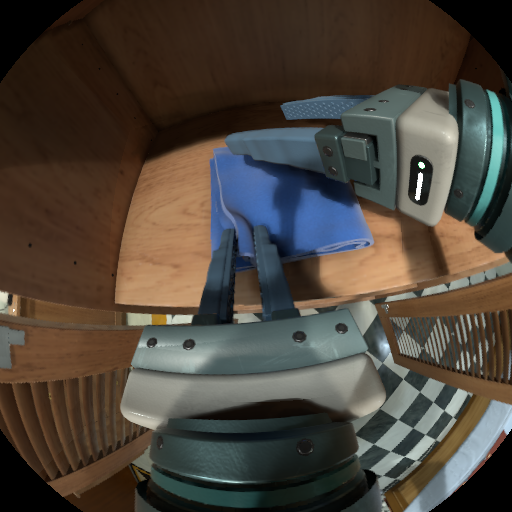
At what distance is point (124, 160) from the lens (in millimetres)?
220

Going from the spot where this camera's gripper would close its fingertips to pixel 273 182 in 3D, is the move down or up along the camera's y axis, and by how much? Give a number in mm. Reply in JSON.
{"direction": "up", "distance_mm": 58}

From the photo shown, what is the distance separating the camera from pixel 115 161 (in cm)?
20.0

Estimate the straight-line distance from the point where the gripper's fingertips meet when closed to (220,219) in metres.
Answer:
0.031

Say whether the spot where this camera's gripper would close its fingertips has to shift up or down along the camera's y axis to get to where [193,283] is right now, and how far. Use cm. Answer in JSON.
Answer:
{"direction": "down", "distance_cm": 4.8}

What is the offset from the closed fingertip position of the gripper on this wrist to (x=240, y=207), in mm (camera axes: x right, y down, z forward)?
(-6, -30, 13)

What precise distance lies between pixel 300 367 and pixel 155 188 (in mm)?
288

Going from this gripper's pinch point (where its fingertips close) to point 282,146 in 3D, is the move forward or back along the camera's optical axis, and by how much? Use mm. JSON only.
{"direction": "back", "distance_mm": 86}

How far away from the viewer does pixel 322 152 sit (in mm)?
63

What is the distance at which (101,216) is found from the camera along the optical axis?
185 mm

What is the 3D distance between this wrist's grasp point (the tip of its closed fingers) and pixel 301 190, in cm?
7.1

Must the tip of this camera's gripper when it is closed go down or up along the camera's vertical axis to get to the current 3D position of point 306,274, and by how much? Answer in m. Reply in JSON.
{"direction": "down", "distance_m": 0.036}

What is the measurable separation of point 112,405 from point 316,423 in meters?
0.345

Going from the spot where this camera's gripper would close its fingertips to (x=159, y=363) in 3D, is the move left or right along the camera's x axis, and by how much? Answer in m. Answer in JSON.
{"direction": "left", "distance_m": 0.022}

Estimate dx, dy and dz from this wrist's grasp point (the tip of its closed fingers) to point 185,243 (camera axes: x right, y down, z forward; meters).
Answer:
(-0.071, 0.004, 0.035)

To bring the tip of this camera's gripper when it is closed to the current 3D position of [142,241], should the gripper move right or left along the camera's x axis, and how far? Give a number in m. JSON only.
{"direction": "left", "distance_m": 0.141}

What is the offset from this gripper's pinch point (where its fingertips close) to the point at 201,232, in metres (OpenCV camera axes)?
(-0.052, -0.008, 0.036)

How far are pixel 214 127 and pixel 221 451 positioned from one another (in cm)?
36.0

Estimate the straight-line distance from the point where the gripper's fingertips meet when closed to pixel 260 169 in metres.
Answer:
0.082

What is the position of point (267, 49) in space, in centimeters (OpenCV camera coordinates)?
(1.8, -32.5, 16.1)
